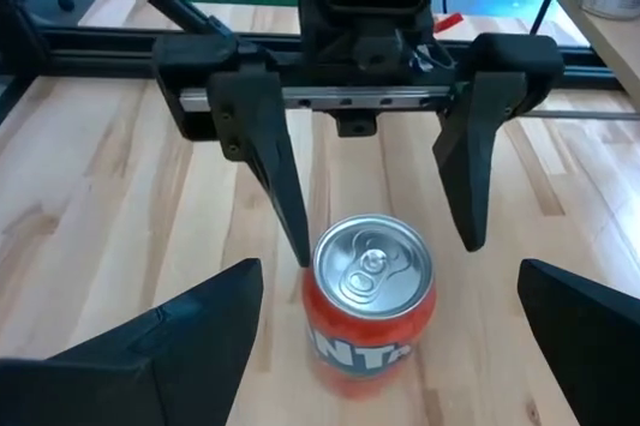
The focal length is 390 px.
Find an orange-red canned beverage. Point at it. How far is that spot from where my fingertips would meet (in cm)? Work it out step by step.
Where the fingertips would meet: pixel (401, 277), depth ≈ 10.9 cm
Orange-red canned beverage: pixel (368, 283), depth ≈ 17.2 cm
Forward = object depth − fingertip depth = 17.2 − 10.9 = 6.3 cm
Right of the fingertips ≈ -0.9 cm
Down from the fingertips ≈ 1.4 cm
Straight-line distance = √(forward² + right² + down²) = √(6.3² + (-0.9)² + 1.4²) = 6.5 cm
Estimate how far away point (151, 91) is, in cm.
42.8
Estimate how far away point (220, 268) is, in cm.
30.4
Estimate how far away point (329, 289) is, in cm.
16.8
